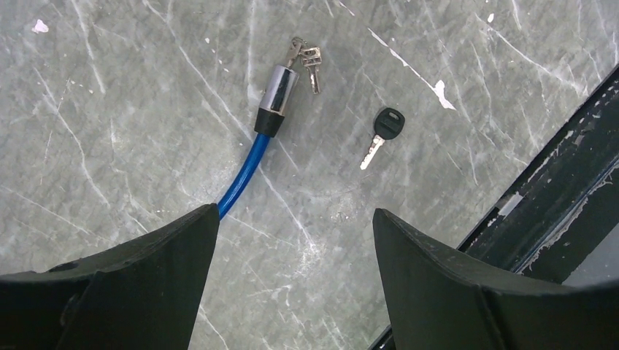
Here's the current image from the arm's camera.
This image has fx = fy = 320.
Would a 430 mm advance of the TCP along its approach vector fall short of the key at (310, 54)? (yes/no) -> No.
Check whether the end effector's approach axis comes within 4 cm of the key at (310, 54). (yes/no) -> Yes.
